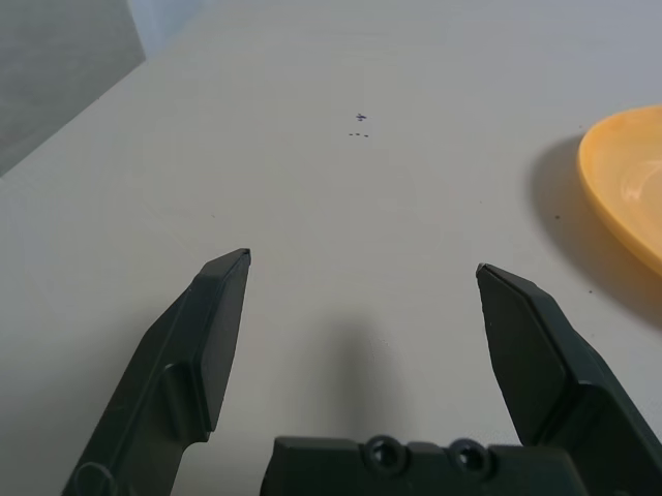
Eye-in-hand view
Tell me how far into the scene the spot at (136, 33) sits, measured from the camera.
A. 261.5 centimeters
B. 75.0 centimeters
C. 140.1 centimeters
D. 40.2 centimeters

D. 40.2 centimeters

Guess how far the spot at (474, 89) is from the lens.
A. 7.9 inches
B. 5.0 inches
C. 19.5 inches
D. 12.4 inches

D. 12.4 inches

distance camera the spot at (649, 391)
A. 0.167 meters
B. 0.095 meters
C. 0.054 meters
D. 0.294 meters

A. 0.167 meters

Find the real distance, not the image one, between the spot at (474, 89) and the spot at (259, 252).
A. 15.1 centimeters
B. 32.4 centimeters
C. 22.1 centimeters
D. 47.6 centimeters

C. 22.1 centimeters

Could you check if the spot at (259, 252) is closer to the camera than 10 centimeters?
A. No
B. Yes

A. No

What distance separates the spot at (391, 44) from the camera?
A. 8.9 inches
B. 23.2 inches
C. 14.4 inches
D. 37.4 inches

C. 14.4 inches

